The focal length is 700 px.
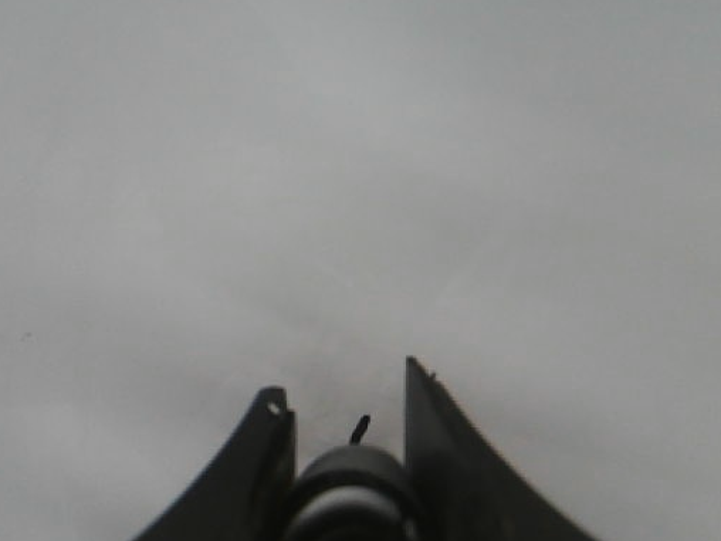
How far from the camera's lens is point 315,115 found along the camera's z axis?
18.9 cm

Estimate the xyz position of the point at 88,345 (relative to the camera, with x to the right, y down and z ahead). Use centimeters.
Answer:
(-9.6, 2.6, 24.5)

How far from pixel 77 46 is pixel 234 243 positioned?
7.6 cm

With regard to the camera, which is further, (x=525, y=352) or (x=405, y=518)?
(x=525, y=352)

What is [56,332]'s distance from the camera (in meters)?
0.249

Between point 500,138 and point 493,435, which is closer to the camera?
point 500,138

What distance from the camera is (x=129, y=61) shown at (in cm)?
20.3

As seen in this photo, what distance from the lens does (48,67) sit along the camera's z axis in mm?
213

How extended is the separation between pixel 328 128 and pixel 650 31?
8.1 centimetres

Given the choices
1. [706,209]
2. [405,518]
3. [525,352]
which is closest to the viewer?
[405,518]

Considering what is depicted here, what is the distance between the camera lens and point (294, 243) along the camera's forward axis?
0.668ft

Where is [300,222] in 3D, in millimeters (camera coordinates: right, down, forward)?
(-17, -14, 201)

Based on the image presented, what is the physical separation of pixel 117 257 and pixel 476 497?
0.177 m

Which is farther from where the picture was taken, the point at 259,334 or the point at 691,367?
the point at 259,334

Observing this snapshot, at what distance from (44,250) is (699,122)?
0.661ft

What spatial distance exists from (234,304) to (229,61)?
7.4cm

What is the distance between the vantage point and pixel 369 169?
0.188 metres

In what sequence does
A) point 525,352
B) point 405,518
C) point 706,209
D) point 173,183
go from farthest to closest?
point 173,183
point 525,352
point 706,209
point 405,518

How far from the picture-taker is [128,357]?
24.1cm

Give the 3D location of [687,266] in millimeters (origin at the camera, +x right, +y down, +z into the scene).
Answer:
(78, -1, 170)

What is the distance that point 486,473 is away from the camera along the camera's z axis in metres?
0.087

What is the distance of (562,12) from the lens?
6.33 inches

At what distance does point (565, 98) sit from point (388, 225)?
0.183 feet
